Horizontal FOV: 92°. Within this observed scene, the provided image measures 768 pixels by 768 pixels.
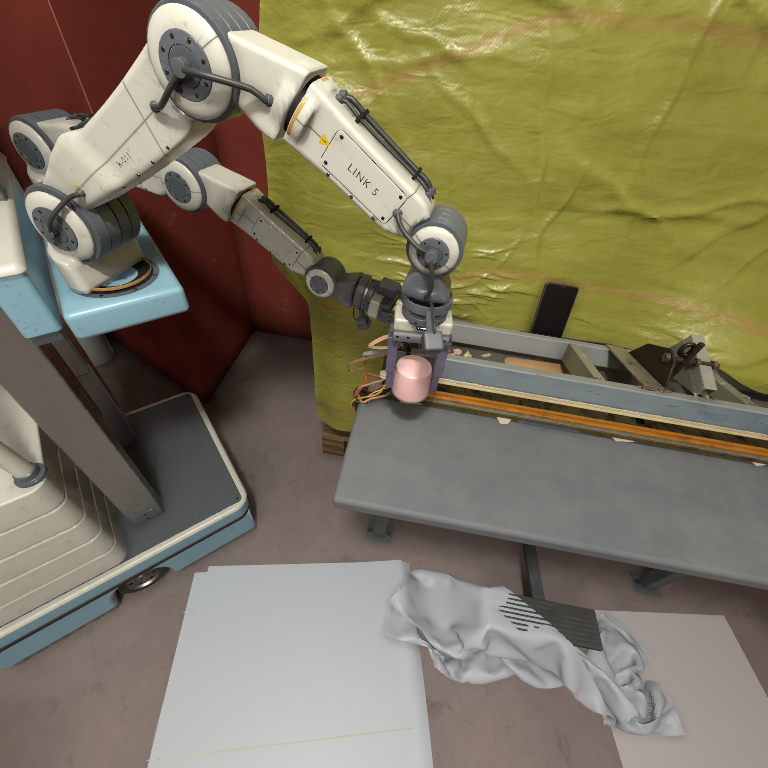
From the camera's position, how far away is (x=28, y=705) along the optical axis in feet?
3.108

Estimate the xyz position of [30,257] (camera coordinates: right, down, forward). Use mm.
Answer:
(-544, -195, 572)

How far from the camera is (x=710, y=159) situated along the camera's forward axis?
673 millimetres

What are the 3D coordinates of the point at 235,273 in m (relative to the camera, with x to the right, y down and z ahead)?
(-0.681, -0.507, 1.707)

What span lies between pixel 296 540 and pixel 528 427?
0.925 m

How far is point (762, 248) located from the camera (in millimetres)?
753

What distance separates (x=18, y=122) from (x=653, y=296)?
4.307 ft

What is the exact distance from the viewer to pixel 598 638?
1.026m

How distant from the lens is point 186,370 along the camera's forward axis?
1.547 m

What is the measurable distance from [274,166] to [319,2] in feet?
0.970

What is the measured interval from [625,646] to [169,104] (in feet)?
5.310

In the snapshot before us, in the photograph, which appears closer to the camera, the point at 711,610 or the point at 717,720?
the point at 717,720

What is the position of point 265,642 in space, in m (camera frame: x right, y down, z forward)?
(-0.329, 0.717, 1.032)

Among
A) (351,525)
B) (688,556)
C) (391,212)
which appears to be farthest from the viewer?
(351,525)

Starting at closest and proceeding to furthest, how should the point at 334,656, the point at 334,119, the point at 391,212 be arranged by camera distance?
the point at 334,119 < the point at 391,212 < the point at 334,656

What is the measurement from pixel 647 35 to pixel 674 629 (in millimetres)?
1563

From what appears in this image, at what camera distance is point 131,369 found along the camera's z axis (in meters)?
1.762

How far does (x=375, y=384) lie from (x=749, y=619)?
153.8cm

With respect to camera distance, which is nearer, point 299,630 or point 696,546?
point 696,546

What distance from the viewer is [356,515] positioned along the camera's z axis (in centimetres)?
136.7

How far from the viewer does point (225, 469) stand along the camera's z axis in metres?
1.207

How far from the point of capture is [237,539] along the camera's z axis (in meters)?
1.272

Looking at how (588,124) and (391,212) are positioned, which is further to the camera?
(588,124)
